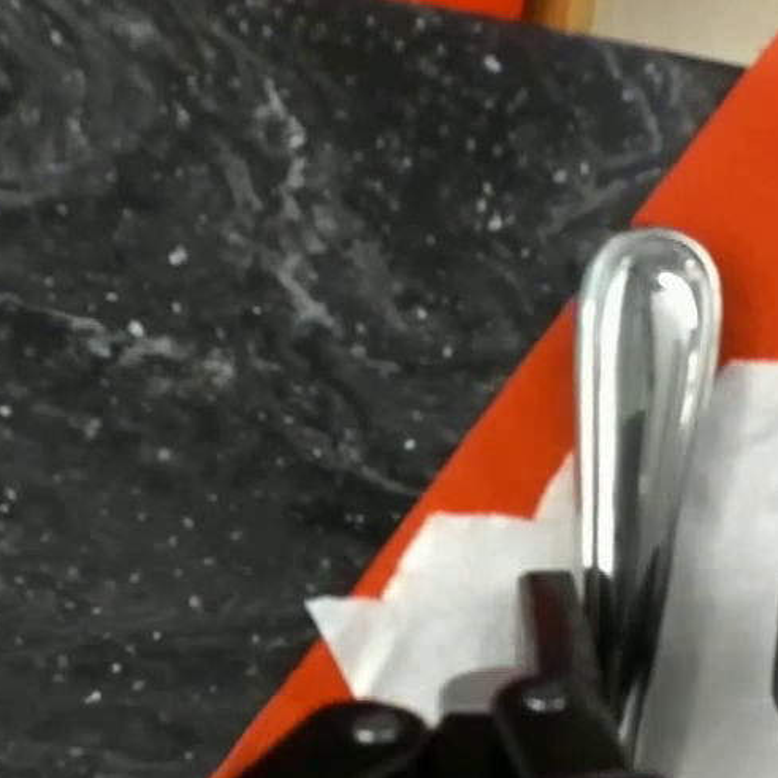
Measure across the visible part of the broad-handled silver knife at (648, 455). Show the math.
True size: about 6.6 cm
Edges: (648, 228), (648, 674)
Apparent size = 674 - 228 = 446 px
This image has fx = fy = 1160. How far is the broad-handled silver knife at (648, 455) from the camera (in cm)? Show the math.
Depth = focal length * true size / apparent size = 1160 * 6.6 / 446 = 17.2 cm
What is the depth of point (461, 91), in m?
0.174
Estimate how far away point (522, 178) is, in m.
0.175
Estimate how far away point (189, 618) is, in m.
0.171
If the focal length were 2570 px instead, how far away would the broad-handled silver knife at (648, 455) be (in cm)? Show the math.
Depth = focal length * true size / apparent size = 2570 * 6.6 / 446 = 38.0 cm
